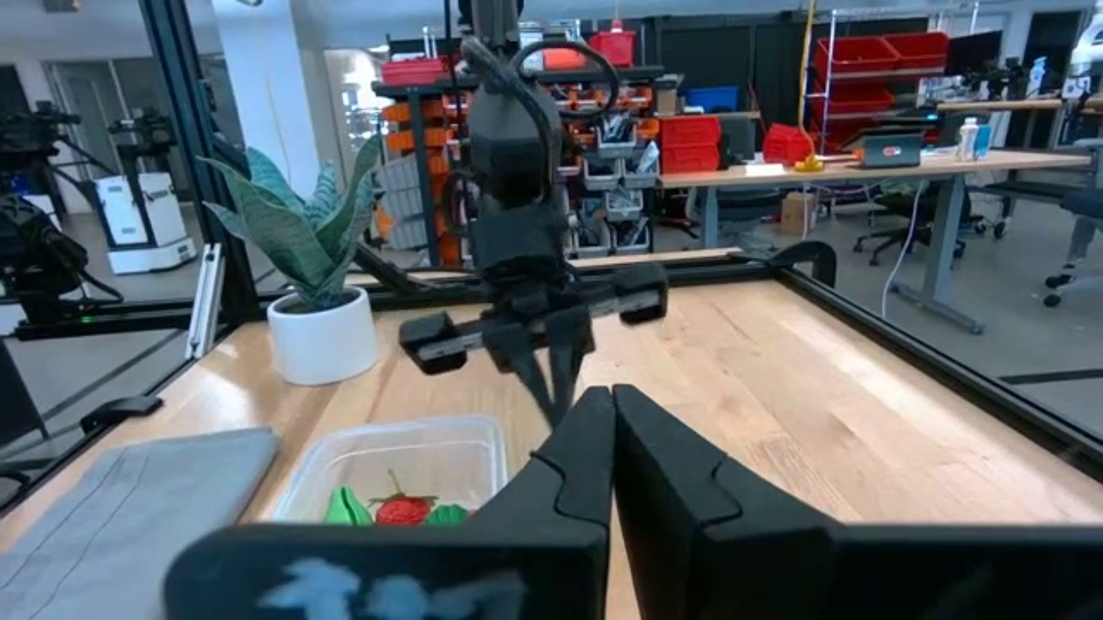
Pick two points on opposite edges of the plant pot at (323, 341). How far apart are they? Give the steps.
True size ≈ 9.5 cm
Edge pixels: (273, 344), (373, 330)
Apparent size = √((373 − 273)² + (344 − 330)²) = 101 px
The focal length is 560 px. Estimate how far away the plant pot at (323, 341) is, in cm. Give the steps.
Distance = focal length × true size ÷ apparent size = 560 × 9.5 ÷ 101 = 52.7 cm
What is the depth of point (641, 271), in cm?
36.4
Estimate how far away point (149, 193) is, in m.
3.652
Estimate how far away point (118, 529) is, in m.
0.344
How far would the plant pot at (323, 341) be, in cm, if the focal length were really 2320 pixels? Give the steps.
Distance = focal length × true size ÷ apparent size = 2320 × 9.5 ÷ 101 = 218.2 cm
